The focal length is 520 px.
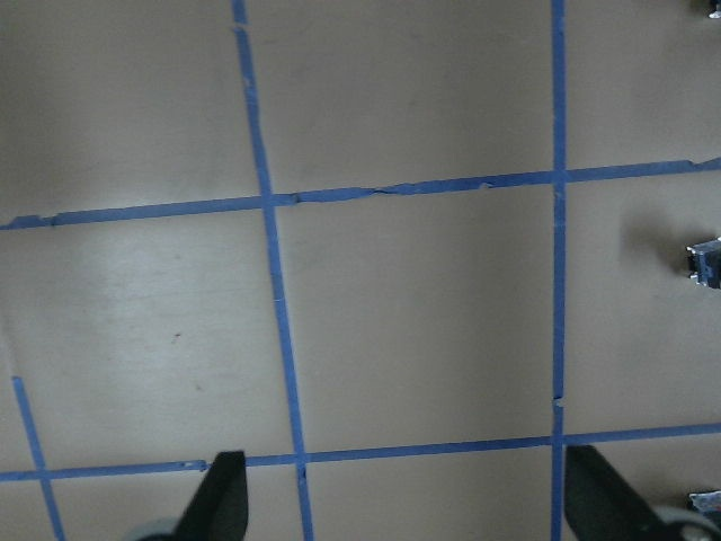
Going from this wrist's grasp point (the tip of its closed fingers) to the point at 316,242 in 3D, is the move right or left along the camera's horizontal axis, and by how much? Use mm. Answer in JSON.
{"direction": "left", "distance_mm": 51}

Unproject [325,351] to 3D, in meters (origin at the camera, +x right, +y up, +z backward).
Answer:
(-0.033, -0.071, -0.460)

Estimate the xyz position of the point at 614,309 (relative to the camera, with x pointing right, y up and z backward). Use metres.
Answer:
(0.215, -0.033, -0.449)

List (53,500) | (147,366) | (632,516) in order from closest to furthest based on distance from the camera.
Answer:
(632,516) < (147,366) < (53,500)

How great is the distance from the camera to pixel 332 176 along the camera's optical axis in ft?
1.39

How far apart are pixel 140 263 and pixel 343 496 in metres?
0.28

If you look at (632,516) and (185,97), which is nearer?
(632,516)

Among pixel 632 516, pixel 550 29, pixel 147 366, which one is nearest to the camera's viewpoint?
pixel 632 516

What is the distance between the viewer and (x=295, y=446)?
0.48 metres

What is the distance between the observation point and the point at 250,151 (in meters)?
0.42

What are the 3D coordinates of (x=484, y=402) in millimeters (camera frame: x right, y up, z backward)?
(110, -119, -472)

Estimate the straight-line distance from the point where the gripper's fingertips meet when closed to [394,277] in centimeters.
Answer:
28.8

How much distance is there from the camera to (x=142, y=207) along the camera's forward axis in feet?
1.41

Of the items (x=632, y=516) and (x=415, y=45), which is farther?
(x=415, y=45)

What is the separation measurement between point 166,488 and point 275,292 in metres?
0.22

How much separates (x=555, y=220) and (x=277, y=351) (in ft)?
0.85

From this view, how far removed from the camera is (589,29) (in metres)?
0.39

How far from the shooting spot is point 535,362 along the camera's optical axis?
461 millimetres

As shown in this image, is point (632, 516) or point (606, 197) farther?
point (606, 197)

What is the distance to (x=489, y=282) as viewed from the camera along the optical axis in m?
0.44

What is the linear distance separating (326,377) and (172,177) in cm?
21.3

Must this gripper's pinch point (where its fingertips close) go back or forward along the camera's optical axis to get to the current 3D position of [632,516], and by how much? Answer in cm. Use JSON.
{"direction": "back", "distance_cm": 5.1}

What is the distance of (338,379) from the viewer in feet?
1.53

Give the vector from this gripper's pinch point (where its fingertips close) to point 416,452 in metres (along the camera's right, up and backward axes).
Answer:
(0.038, -0.111, -0.325)

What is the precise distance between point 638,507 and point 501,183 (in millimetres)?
339

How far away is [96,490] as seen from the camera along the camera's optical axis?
49.7 centimetres

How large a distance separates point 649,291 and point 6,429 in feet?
1.93
